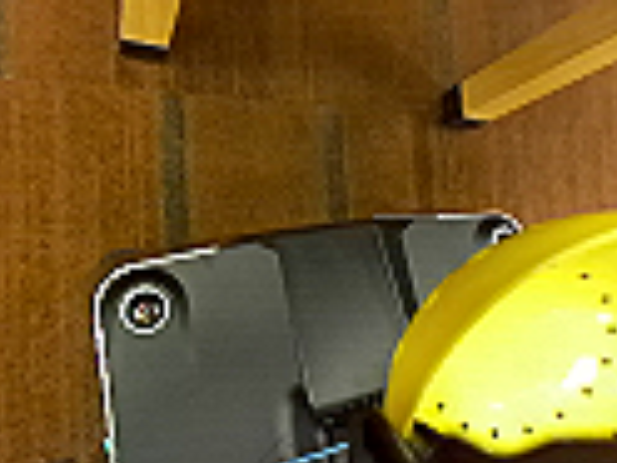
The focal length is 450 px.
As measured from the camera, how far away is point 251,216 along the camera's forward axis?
0.869m

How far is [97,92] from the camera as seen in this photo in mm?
790

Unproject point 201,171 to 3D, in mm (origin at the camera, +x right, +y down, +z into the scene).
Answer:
(-200, -112, 844)

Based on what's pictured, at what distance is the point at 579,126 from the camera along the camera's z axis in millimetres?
1224

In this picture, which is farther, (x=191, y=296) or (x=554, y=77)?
(x=554, y=77)

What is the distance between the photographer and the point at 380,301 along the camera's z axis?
25.88 inches

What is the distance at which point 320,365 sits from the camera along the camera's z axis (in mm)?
606

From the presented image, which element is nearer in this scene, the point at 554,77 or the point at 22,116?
the point at 22,116

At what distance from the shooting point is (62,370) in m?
0.728

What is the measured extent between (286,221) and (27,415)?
54.1cm

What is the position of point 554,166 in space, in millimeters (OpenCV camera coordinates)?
(637, -168, 1178)

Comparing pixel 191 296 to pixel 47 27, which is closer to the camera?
pixel 191 296

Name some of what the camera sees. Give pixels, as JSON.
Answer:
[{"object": "yellow bowl", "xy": [584, 336]}]

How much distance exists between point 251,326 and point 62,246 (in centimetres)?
39.8

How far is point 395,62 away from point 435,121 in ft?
0.537

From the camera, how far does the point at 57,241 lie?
74.6 cm

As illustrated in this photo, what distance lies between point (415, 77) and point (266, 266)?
26.77 inches

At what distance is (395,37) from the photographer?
1.030 metres
